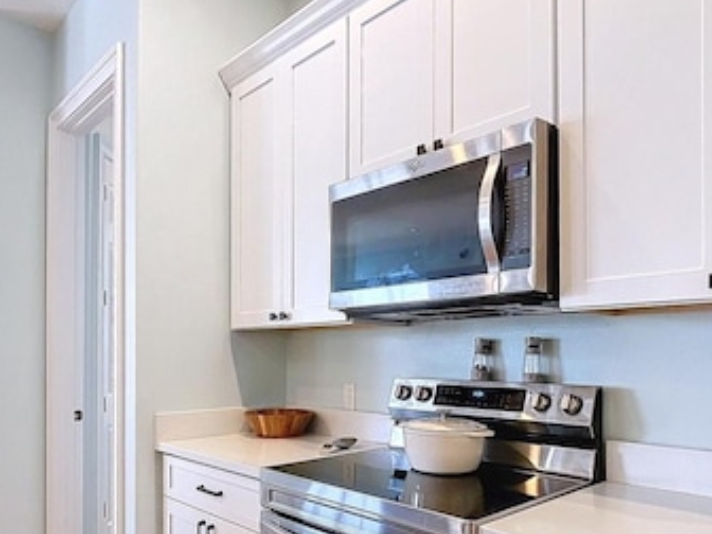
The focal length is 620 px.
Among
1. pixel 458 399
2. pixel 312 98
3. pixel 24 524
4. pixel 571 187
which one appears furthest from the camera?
pixel 24 524

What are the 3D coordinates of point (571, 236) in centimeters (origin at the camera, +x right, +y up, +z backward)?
(53, 7, -154)

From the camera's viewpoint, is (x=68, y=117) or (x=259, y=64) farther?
(x=68, y=117)

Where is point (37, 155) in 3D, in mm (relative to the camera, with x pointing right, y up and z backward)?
(-1665, 560, -3404)

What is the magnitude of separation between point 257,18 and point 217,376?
162 cm

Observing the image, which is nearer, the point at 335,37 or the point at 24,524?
the point at 335,37

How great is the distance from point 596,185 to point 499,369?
71 centimetres

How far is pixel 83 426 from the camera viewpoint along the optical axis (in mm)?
3242

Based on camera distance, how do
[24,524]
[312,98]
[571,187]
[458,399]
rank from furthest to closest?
1. [24,524]
2. [312,98]
3. [458,399]
4. [571,187]

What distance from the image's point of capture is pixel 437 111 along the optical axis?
1.91 meters

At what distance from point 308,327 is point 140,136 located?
38.2 inches

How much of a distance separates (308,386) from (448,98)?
141 centimetres

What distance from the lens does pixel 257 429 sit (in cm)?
248

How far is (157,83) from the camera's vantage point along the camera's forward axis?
256 centimetres

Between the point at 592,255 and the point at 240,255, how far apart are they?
1565 millimetres

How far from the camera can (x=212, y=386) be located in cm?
258

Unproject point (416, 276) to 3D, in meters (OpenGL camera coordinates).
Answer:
(0.18, -0.04, -1.83)

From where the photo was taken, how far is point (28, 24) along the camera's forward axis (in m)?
3.46

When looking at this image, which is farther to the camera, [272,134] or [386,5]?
[272,134]

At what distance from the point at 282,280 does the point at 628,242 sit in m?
1.35

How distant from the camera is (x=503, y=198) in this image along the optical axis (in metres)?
1.62

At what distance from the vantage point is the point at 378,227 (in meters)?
1.99

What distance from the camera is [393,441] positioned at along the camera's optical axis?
212 cm
